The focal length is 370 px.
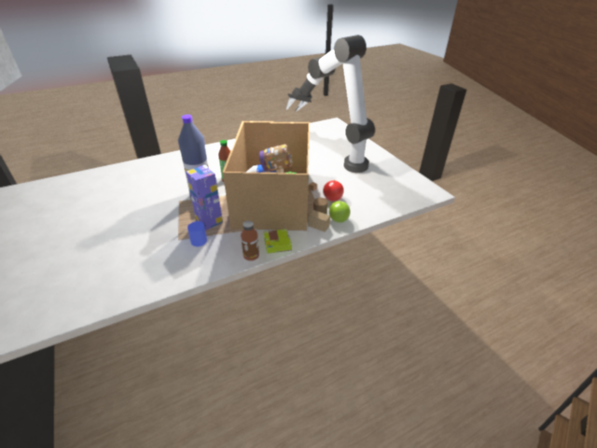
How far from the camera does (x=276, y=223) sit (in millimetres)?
1220

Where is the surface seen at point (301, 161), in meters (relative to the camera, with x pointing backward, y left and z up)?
(-1.492, -0.013, 0.257)

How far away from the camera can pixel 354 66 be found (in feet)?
4.42

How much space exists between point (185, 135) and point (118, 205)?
38.5 cm

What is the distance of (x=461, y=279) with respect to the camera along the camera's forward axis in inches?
82.46

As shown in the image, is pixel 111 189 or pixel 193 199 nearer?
pixel 193 199

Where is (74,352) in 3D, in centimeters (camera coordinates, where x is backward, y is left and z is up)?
(-171.6, 105.5, -60.3)

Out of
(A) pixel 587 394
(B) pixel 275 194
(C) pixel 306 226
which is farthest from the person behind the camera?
(A) pixel 587 394

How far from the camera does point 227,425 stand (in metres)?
1.47

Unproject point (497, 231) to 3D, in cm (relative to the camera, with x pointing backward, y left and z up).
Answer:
(-243.0, -132.6, -5.3)

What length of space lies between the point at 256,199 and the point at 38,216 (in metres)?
0.80

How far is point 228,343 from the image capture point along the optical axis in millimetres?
1761

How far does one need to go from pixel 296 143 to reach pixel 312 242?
45.7cm

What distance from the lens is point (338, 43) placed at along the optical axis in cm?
132.8

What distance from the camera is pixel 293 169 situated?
4.980 ft

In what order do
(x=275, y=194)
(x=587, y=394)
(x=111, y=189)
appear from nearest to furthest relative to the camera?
(x=275, y=194), (x=111, y=189), (x=587, y=394)

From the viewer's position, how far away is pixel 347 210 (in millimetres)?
1234

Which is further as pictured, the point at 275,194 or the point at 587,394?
the point at 587,394

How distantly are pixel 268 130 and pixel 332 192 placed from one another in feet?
1.17

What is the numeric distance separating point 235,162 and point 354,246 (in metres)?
1.24

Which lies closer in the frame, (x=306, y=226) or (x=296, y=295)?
(x=306, y=226)

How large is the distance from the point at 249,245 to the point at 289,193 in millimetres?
207

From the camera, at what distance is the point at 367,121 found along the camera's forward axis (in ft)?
4.75
